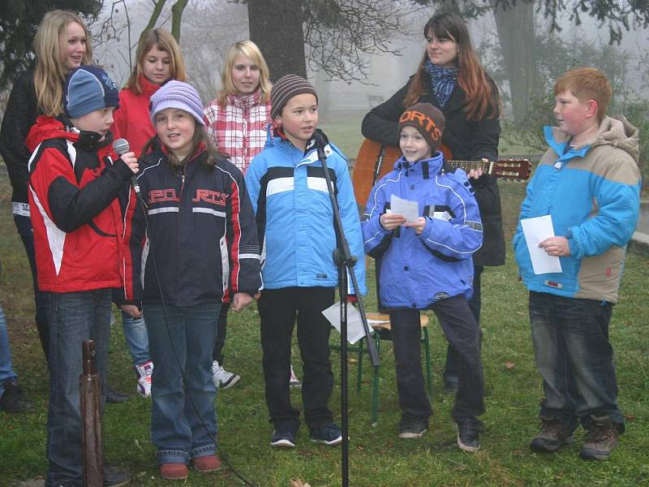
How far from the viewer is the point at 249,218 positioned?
4.28 m

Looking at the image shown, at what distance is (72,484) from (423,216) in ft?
7.09

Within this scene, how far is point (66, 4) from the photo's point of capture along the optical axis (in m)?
6.90

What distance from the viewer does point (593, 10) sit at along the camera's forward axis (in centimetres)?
1329

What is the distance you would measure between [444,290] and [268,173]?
1.10 metres

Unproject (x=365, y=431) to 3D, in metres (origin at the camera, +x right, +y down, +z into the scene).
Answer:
(0.23, 1.06, 5.02)

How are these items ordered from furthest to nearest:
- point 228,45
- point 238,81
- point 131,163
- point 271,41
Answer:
point 228,45
point 271,41
point 238,81
point 131,163

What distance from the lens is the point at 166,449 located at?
4.30 meters

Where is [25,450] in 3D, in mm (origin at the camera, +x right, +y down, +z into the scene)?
(-1549, 1074, 4617)

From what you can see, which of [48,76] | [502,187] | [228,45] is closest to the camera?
[48,76]

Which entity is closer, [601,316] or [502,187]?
[601,316]

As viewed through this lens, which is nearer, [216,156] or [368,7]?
[216,156]

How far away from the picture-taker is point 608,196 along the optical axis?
13.9 feet

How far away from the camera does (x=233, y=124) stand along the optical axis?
5.54m

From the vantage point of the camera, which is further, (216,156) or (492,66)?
(492,66)

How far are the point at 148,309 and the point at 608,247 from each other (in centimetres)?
221

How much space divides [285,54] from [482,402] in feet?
21.3

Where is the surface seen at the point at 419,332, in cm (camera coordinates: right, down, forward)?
(51, 48, 485)

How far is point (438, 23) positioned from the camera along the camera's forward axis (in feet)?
17.4

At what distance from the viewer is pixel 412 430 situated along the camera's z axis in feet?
15.9

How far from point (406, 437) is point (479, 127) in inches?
75.1

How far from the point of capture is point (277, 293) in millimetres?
4637

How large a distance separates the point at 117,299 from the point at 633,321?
191 inches
